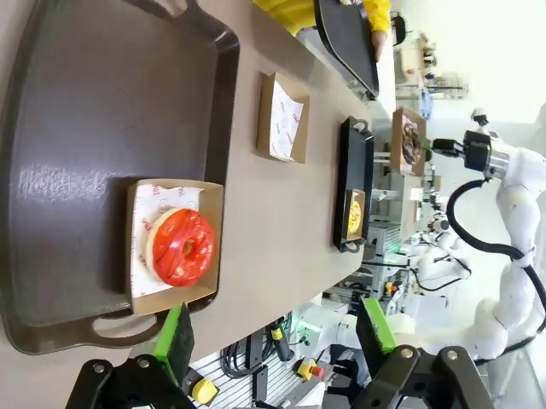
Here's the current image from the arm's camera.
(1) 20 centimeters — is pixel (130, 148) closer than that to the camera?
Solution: no
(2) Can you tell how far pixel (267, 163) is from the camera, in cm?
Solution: Somewhere near 54 centimeters.
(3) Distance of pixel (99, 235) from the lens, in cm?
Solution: I'd estimate 28 centimeters.
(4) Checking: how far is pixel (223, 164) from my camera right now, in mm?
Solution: Estimated at 403 millimeters.
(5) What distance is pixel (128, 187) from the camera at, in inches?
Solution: Looks like 12 inches.
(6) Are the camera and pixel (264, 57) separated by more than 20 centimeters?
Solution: yes
